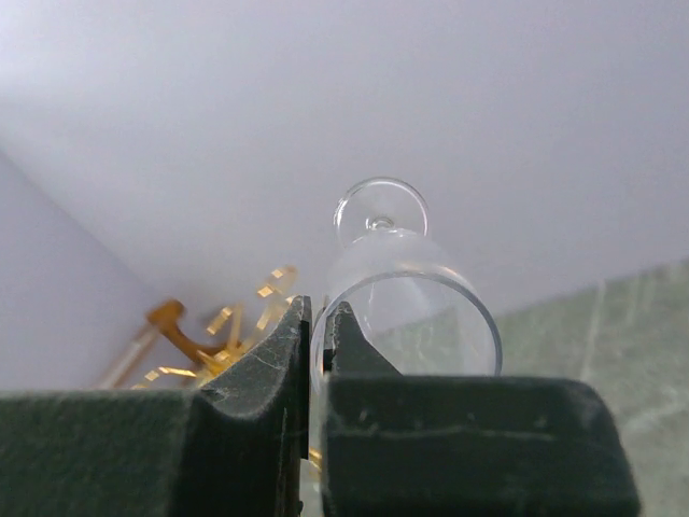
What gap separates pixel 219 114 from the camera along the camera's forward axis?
27.14 inches

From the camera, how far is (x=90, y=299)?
2.957 feet

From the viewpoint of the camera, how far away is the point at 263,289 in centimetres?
88.5

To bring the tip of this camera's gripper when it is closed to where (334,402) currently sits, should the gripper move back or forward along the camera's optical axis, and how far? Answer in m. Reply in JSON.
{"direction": "back", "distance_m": 0.115}

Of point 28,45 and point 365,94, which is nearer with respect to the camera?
point 365,94

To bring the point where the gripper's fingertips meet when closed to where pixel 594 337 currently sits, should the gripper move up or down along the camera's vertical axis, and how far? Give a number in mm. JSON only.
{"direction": "down", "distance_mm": 86}

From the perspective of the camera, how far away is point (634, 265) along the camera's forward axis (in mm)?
641

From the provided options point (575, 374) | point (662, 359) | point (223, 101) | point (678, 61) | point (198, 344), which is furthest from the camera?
point (198, 344)

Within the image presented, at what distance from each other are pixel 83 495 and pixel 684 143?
0.661 meters

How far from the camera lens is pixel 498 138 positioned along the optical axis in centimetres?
58.9

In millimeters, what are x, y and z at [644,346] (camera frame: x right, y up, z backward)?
(358, -105, -554)

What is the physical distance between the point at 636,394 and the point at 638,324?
103 mm

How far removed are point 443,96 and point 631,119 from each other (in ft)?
0.708

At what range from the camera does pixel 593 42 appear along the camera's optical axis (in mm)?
496

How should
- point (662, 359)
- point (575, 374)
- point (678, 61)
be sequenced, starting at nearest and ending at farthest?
point (678, 61)
point (662, 359)
point (575, 374)

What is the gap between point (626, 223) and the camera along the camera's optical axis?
1.995ft

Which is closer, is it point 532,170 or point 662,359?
point 662,359

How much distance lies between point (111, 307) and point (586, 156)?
87.0 cm

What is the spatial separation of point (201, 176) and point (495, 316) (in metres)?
0.536

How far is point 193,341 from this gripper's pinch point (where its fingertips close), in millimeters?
894

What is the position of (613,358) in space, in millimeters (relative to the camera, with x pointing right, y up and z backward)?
(328, -122, -569)

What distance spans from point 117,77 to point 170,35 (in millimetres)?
128

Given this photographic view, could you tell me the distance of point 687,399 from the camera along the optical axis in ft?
1.572

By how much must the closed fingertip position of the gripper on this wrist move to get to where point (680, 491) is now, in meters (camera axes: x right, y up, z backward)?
(0.314, -0.195, -0.275)

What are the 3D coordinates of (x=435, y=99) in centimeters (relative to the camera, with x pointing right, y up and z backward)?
(11.4, 19.8, -58.2)

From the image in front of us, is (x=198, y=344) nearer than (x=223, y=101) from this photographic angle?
No

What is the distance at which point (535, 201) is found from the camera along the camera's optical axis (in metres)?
0.627
